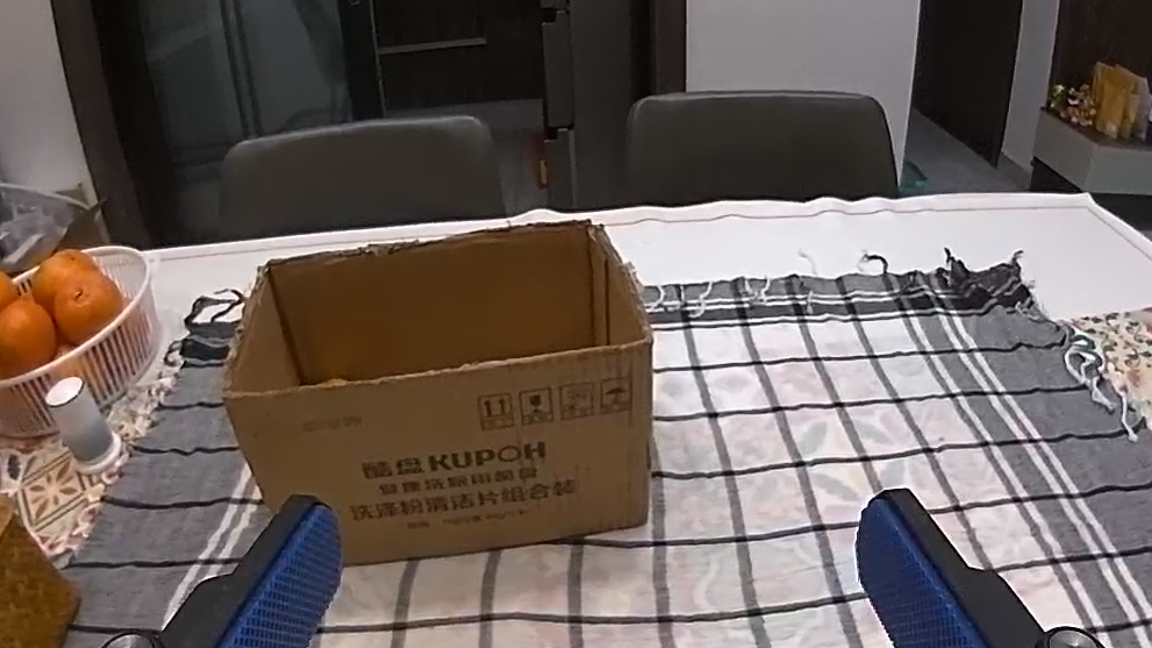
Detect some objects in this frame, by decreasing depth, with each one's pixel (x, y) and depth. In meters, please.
- black chair: [703, 147], 0.892 m
- black chair: [398, 171], 0.840 m
- orange fruit: [47, 284], 0.528 m
- orange fruit: [88, 301], 0.518 m
- white cylindrical container: [84, 428], 0.467 m
- brown cardboard box: [491, 389], 0.361 m

